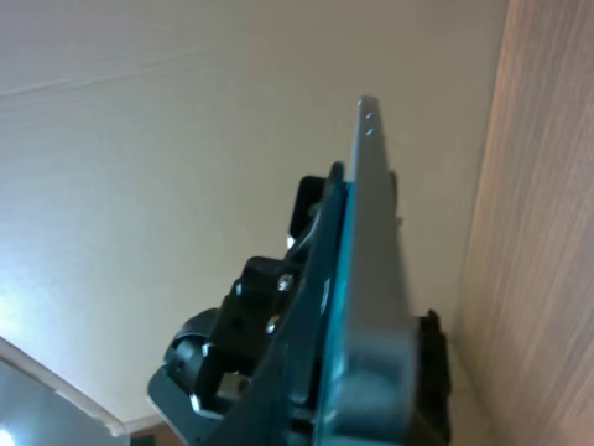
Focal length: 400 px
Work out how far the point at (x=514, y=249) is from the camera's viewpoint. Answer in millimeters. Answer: 506 millimeters.
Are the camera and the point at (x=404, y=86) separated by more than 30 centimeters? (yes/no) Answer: Yes.
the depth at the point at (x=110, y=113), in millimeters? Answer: 404 millimeters.
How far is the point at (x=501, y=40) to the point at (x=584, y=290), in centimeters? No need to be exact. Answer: 26 centimeters.
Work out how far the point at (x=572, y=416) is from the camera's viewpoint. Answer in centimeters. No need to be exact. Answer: 45 centimeters.
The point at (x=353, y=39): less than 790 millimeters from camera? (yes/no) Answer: Yes.
